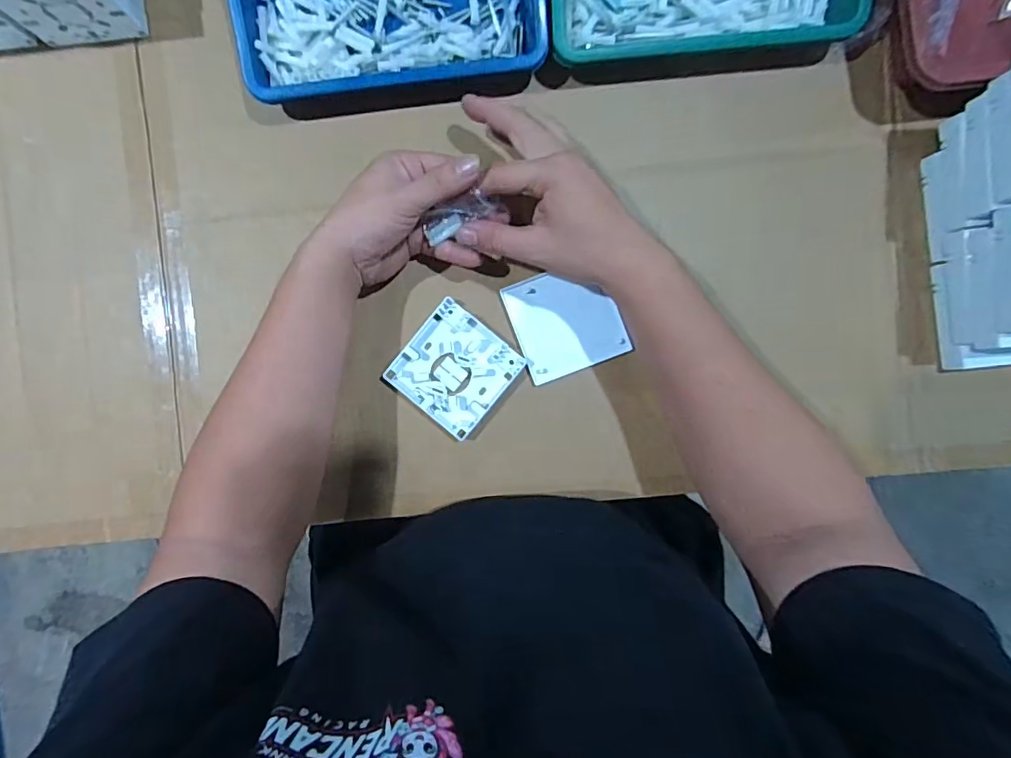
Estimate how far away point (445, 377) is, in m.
0.443
